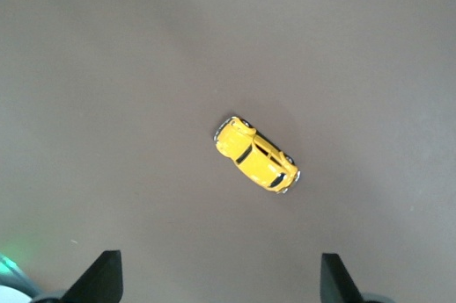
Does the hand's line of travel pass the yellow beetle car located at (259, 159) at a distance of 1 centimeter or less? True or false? false
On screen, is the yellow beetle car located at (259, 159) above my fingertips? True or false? true
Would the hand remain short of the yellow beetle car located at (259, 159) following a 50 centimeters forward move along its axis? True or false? false
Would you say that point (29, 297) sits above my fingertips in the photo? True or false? false
